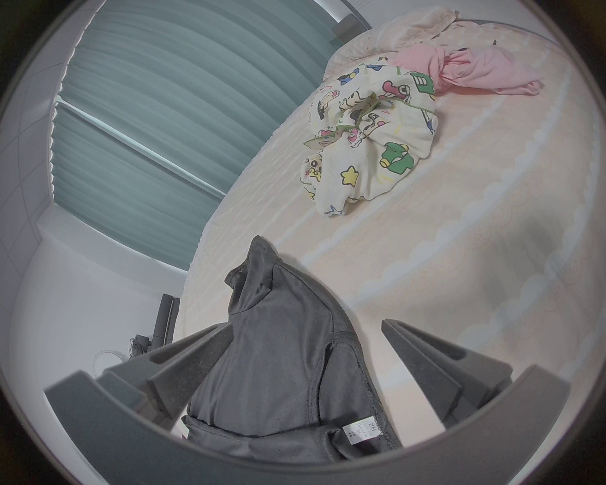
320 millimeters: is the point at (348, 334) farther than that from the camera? No.
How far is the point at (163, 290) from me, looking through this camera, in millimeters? 1859 millimeters.
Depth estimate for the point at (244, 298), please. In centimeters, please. 28.8 centimeters.
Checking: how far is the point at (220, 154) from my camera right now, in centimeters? 126.4 centimeters.
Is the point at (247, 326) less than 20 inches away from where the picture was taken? Yes.
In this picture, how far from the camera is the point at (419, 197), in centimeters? 13.9 centimeters.
